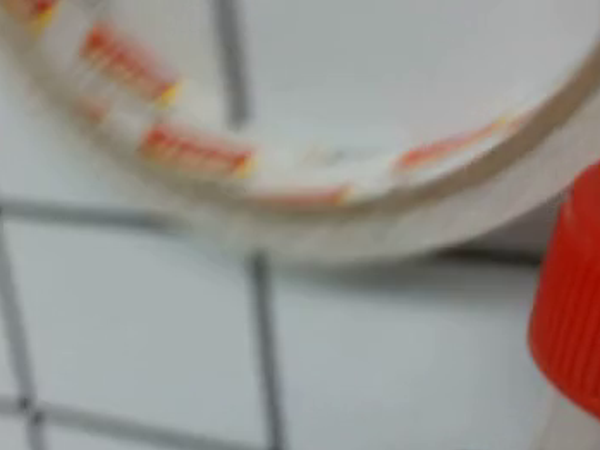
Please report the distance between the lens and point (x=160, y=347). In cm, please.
The distance between the lens and point (x=160, y=347) is 17 cm.
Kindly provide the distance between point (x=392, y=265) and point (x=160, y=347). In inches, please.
The 3D distance between point (x=392, y=265) and point (x=160, y=347) comes to 2 in.
